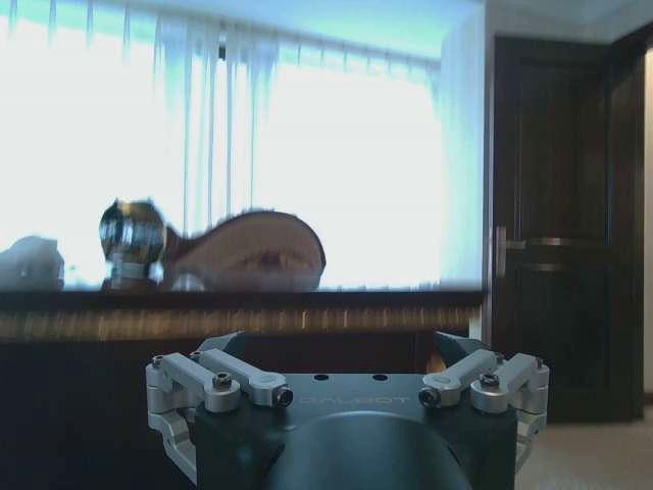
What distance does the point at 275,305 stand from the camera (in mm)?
379

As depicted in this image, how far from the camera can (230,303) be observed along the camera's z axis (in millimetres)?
368
